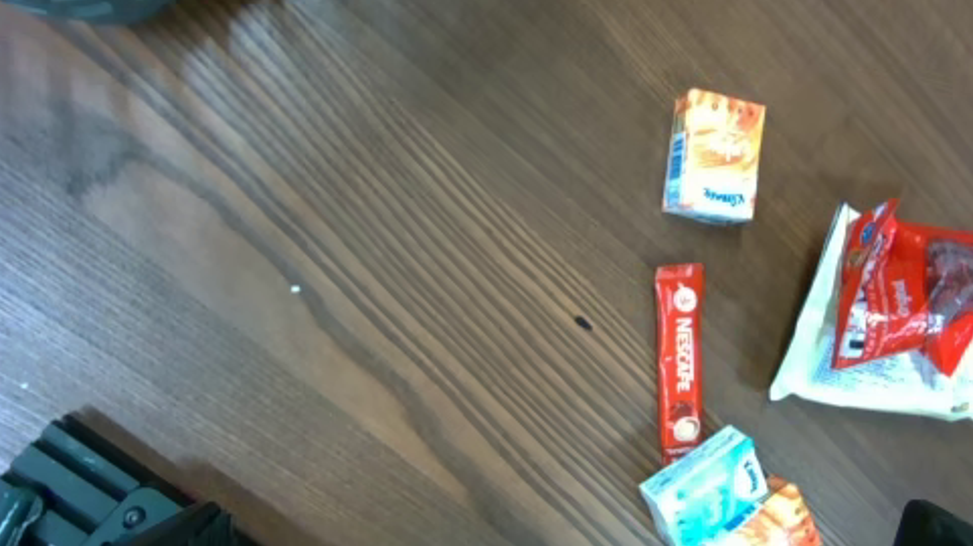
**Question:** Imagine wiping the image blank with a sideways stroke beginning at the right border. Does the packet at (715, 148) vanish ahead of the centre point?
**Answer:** yes

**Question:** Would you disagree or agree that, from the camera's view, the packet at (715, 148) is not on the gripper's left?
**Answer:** agree

